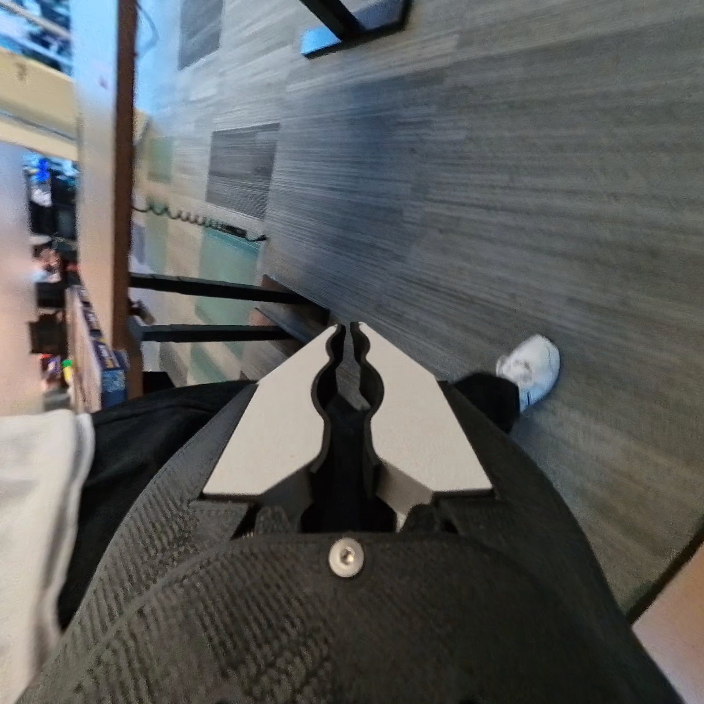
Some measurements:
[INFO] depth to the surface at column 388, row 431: 3 inches
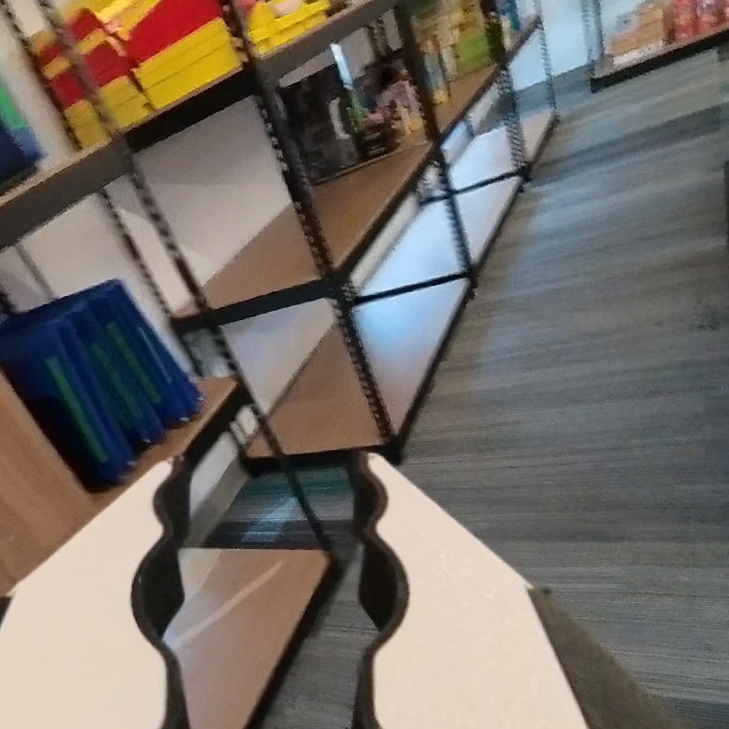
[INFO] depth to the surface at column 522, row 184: 156 inches
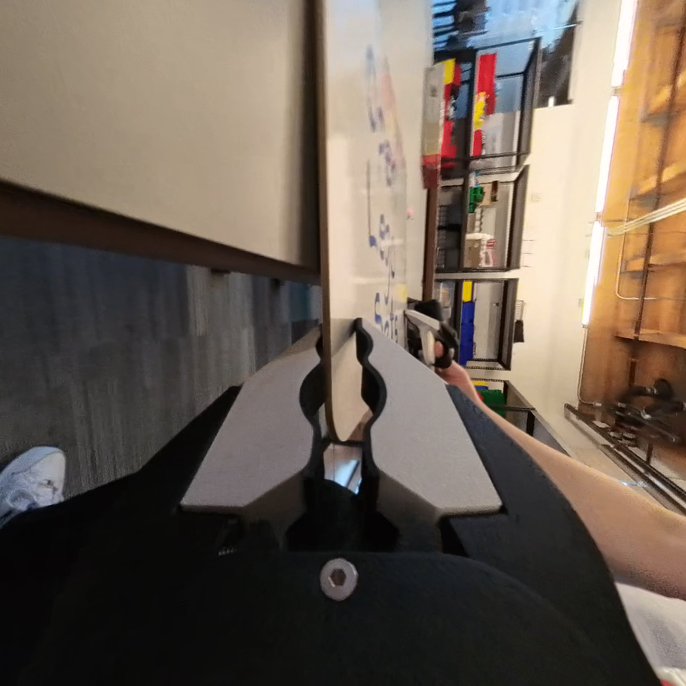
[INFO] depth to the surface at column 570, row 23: 164 inches
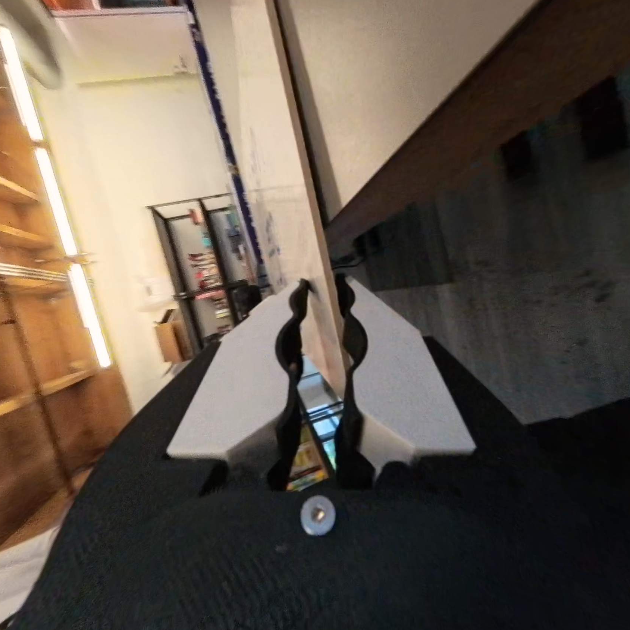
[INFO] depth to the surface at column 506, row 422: 3 inches
